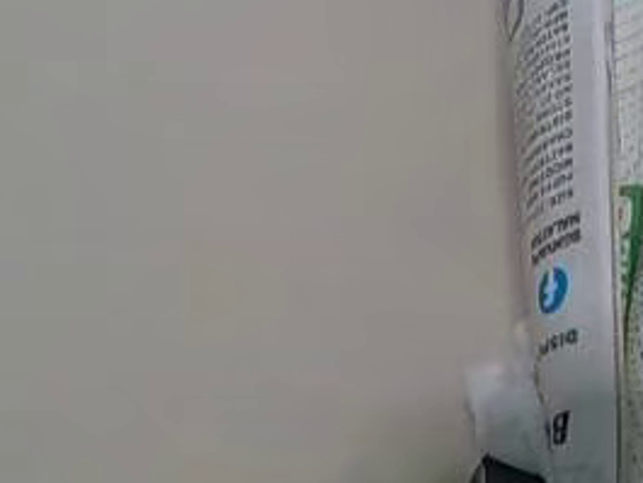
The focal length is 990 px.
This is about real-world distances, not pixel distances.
### Can you measure point column 566, row 341 to point column 593, row 144? Roughly is fine.
2 centimetres

### From where this photo was taken, how far away is point column 566, row 341?
a: 25 centimetres b: 8 centimetres c: 44 centimetres d: 14 centimetres
b: 8 centimetres

### Find which of point column 593, row 144 and point column 357, row 481 lies farther from the camera.
a: point column 357, row 481 b: point column 593, row 144
a: point column 357, row 481

### What's the depth of point column 590, row 122 in this frame?
a: 9 centimetres b: 18 centimetres c: 5 centimetres
a: 9 centimetres

### Point column 345, row 476 nearer to the lens than point column 578, row 161?
a: No b: Yes
a: No

### Camera distance of point column 619, row 411?
a: 17 centimetres b: 8 centimetres
b: 8 centimetres

### Tell me the distance between point column 578, row 161 and point column 345, row 476.
a: 5 centimetres b: 13 centimetres c: 20 centimetres d: 8 centimetres
a: 5 centimetres

### Report the point-to-point distance between point column 590, row 122 and point column 619, row 411.
a: 3 centimetres b: 5 centimetres
a: 3 centimetres

